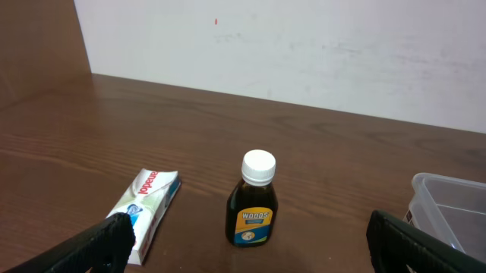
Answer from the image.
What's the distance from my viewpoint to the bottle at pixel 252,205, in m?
0.232 metres.
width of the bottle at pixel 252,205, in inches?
My estimate is 1.8 inches.
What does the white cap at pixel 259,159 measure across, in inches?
That'd be about 1.2 inches.
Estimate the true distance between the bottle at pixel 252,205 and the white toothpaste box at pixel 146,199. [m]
Looks like 0.124 metres.
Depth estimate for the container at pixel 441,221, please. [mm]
Depth: 191 millimetres.
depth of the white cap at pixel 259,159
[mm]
221 millimetres, roughly.
